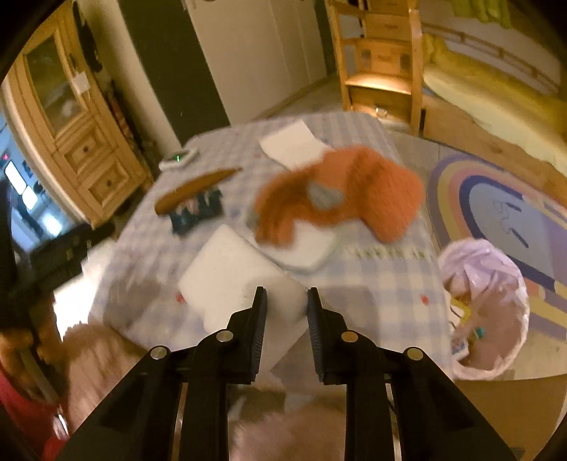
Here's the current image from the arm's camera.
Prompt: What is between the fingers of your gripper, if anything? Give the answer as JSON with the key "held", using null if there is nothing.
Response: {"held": "white paper-like item"}

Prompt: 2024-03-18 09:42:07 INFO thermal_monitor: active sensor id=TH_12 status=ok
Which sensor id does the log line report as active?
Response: TH_12

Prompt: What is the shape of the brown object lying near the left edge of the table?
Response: Long and narrow, with rounded ends

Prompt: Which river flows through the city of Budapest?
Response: The Danube

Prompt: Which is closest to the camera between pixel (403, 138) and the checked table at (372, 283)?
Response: the checked table at (372, 283)

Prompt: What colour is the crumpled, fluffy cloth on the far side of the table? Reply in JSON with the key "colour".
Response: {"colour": "orange-brown"}

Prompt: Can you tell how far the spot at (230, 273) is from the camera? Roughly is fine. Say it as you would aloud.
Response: fourteen centimetres

